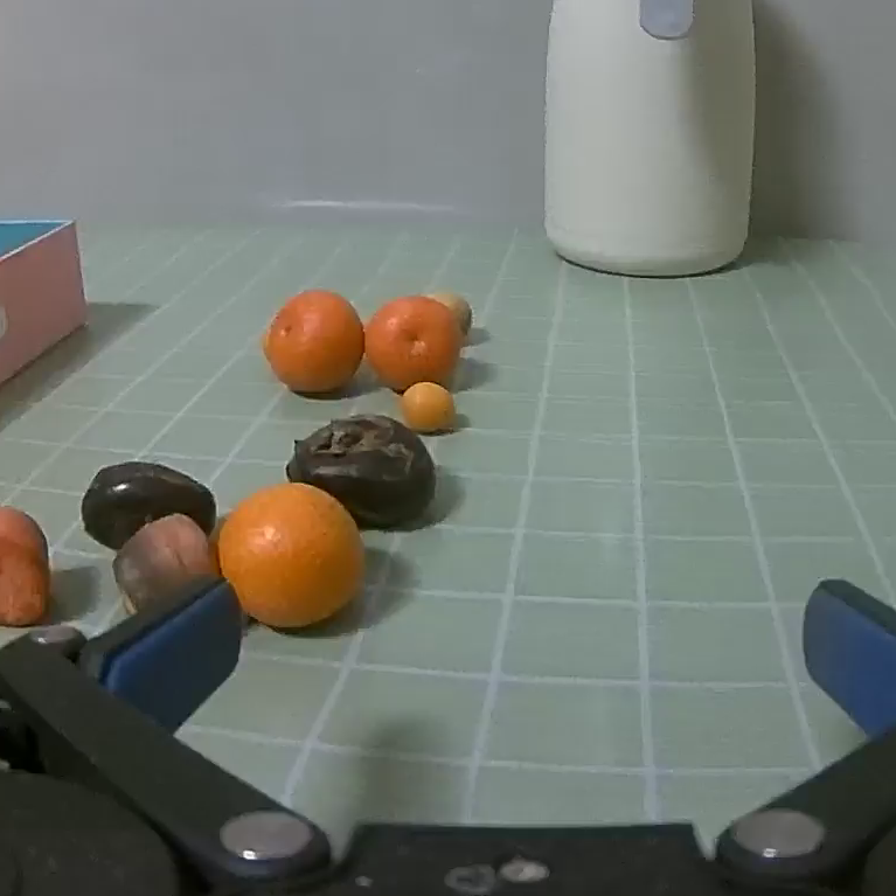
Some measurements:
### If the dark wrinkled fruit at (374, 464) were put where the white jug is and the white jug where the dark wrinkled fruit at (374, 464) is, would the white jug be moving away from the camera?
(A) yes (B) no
B

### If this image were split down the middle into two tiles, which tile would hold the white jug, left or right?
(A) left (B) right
B

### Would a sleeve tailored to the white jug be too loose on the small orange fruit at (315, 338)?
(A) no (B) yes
B

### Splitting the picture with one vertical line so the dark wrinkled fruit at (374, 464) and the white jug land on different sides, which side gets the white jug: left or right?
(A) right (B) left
A

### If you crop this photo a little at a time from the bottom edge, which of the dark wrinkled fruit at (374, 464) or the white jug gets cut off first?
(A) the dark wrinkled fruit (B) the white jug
A

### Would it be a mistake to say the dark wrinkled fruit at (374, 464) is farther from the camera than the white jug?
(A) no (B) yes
B

